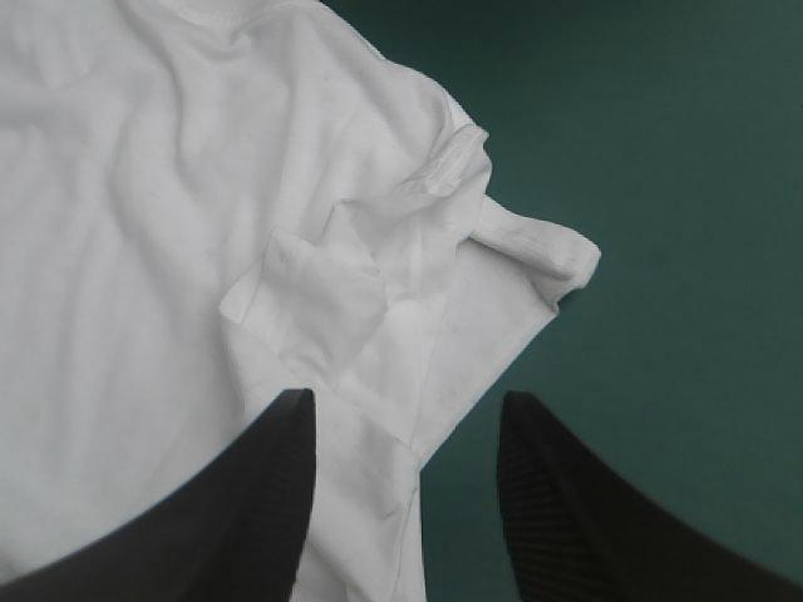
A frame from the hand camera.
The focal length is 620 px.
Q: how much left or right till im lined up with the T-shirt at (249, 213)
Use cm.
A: 8.1 to the left
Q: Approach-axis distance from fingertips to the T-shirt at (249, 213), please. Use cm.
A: 21.2
